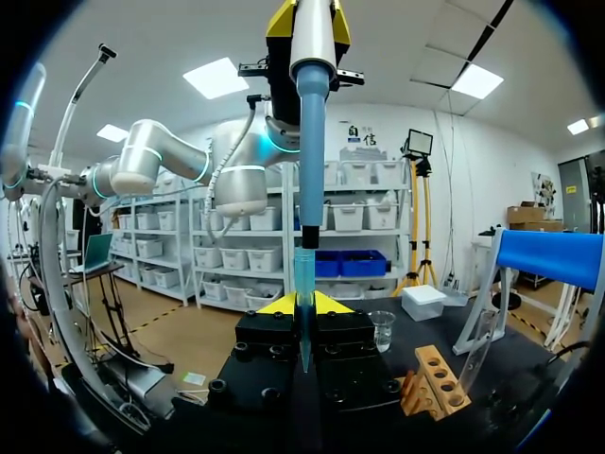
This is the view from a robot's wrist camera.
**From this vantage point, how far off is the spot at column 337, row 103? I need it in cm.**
roughly 235.6cm

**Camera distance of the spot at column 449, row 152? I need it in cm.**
roughly 212.2cm

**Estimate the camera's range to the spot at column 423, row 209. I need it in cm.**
roughly 214.8cm

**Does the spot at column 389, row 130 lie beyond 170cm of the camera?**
yes

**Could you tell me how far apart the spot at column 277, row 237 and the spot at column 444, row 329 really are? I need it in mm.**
roughly 2122mm

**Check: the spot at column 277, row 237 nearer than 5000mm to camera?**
yes

